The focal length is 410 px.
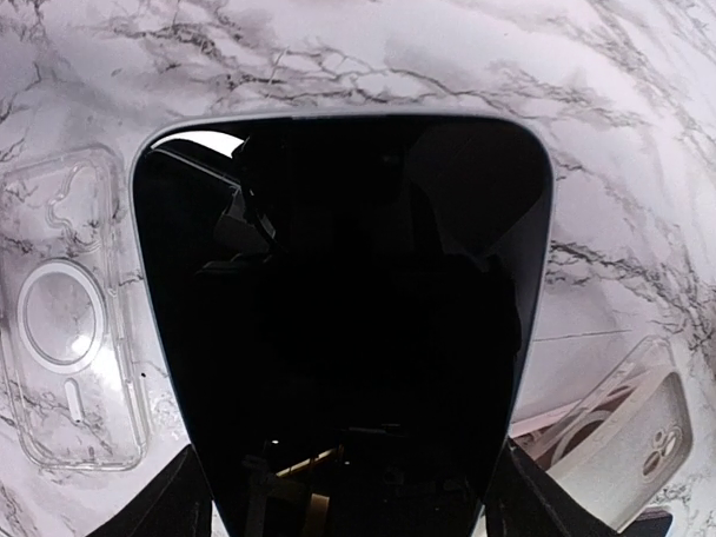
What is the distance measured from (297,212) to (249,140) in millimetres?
15

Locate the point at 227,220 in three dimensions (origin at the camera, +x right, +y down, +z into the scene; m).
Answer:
(-0.023, -0.008, 0.069)

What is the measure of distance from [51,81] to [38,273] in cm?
10.5

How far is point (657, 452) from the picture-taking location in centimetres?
17.7

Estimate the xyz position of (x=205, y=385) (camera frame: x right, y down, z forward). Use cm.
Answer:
(-3.1, 2.4, 7.6)

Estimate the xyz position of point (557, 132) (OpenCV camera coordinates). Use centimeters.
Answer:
(11.4, -7.7, 20.4)

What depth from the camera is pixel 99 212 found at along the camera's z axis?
16.5 cm

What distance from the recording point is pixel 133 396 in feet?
0.541

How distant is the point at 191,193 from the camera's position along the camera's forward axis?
2.63 inches

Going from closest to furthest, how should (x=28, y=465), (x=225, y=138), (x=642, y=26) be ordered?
(x=225, y=138) < (x=28, y=465) < (x=642, y=26)

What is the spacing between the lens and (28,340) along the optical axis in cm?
15.6

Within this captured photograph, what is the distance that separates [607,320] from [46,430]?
12.37 inches

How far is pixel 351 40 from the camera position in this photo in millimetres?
186

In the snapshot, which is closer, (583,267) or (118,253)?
(118,253)

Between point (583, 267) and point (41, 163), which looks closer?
point (41, 163)

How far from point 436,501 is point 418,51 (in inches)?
7.91

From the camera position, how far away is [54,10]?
160 millimetres

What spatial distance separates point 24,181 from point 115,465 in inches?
6.04

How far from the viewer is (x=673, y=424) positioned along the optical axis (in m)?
0.179

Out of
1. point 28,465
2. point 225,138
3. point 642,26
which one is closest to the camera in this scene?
point 225,138

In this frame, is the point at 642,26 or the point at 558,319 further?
the point at 642,26

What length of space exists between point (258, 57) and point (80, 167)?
105mm

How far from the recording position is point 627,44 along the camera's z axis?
21.9 cm
